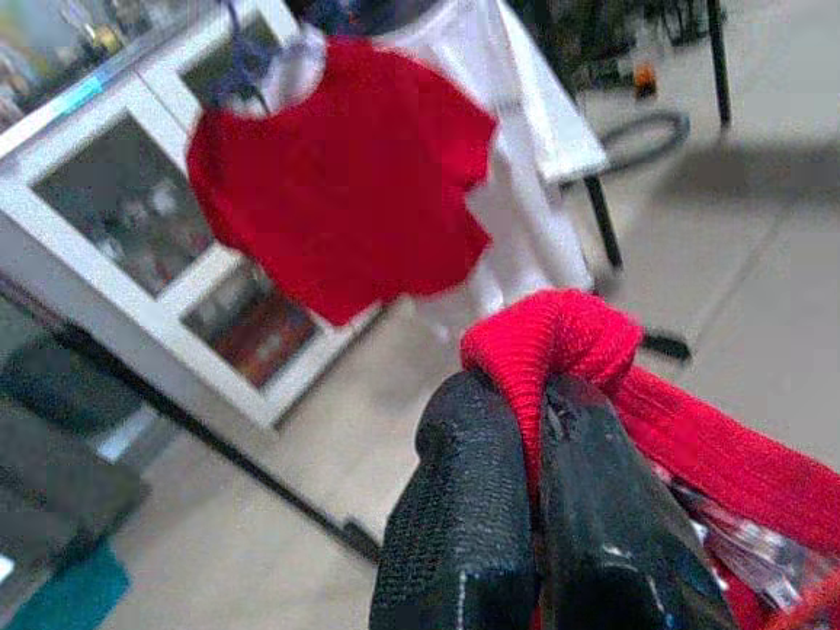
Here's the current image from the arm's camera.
- Along the viewing direction, how far away is the red shirt at 327,224? Answer in a sentence.
- Its depth is about 81.2 cm.
- Along the viewing direction, how far away is the white cloth at 467,37? Answer in a sentence.
- Its depth is about 75.8 cm.
- From this photo, how wide is the red shirt at 327,224? Answer in a sentence.
- It's about 38.3 cm across.
- From the white cloth at 467,37, how far is the red shirt at 327,224? Tell me briefly.
- About 30.6 cm, straight-line.
